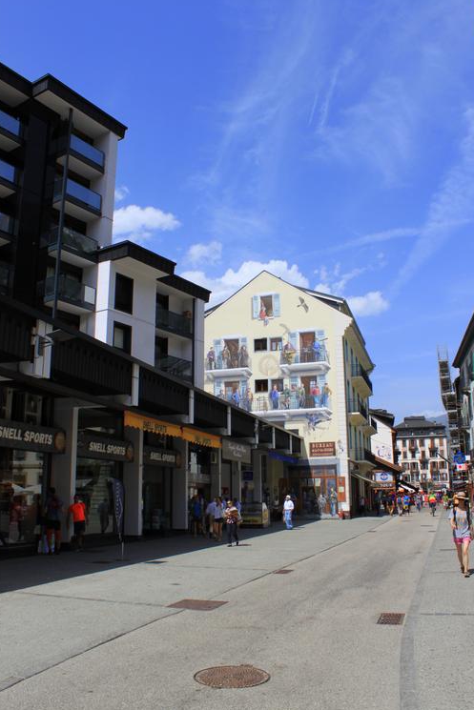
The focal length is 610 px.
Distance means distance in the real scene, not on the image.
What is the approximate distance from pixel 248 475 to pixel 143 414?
57.6 ft

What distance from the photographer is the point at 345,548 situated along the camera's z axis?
1909 cm

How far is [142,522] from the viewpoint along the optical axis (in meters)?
22.1

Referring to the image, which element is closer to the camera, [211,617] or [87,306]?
[211,617]

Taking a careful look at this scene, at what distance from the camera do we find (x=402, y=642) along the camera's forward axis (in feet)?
22.8

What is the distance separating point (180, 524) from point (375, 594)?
15014 mm

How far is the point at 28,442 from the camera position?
1628cm

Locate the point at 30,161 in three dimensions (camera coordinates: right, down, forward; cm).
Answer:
(-1047, -979, 3083)

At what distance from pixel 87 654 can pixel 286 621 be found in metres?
2.83

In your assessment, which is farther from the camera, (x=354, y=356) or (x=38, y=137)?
(x=354, y=356)

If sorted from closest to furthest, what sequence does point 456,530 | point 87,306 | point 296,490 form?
1. point 456,530
2. point 87,306
3. point 296,490

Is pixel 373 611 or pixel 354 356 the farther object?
pixel 354 356

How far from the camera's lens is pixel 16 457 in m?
16.5

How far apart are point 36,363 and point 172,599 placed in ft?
21.5

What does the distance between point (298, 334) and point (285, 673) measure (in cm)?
3924

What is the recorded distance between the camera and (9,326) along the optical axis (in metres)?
13.2

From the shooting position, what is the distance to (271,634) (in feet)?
24.5

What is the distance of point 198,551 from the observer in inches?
703

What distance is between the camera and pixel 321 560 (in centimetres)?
1564

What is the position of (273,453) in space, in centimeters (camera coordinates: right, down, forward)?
(212, 575, 3561)

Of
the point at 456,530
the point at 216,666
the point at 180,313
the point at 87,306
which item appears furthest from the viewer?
the point at 180,313

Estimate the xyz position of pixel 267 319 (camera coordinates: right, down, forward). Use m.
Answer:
(2.30, -2.65, 45.82)

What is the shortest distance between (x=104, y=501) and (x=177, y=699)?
1568 centimetres
